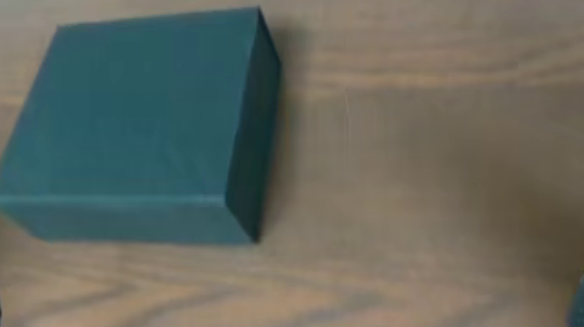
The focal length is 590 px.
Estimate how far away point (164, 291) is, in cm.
46.2
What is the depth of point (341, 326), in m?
0.41
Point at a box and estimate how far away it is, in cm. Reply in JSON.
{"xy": [133, 164], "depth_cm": 43.8}
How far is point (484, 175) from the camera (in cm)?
45.3
